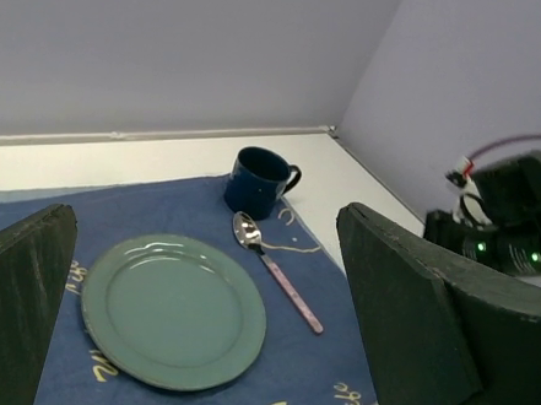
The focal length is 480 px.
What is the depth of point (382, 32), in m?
1.016
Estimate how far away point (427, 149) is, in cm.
95.8
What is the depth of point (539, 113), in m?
0.783
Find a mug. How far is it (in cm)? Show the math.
Pixel: (258, 181)
Edges: (249, 215), (274, 152)
Span in the image = √((274 - 249)² + (215 - 152)²) = 68 px
Real span ≈ 11.1 cm
Distance from the camera = focal length · real span / span in the image = 480 · 11.1 / 68 = 78.4 cm
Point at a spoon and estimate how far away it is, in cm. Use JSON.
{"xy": [277, 270], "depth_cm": 66.9}
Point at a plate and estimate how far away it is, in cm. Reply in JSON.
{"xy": [173, 313], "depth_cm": 56.0}
